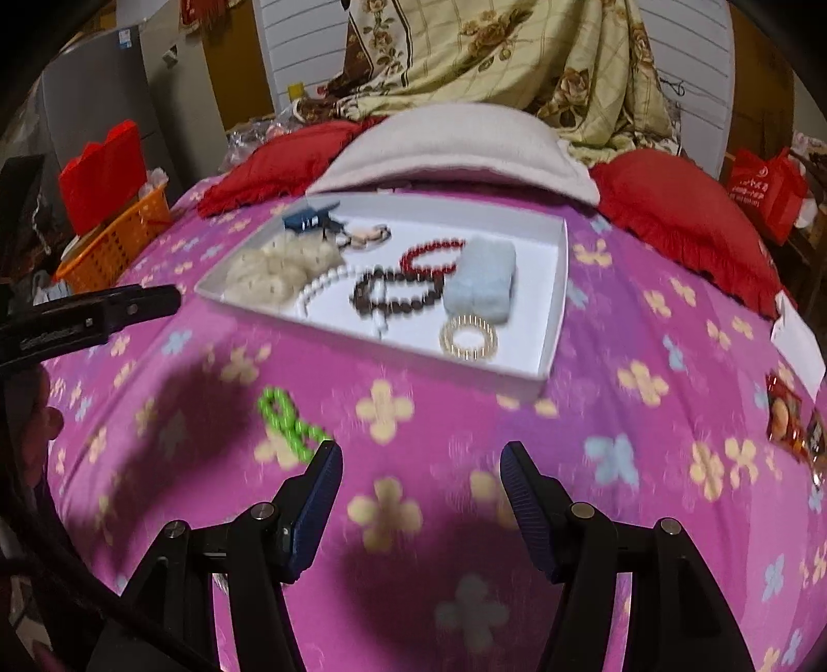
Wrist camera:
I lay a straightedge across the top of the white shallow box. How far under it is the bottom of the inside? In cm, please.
3 cm
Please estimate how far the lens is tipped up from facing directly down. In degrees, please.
43 degrees
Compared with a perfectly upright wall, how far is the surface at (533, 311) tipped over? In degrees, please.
90 degrees
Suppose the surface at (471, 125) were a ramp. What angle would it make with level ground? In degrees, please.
18 degrees
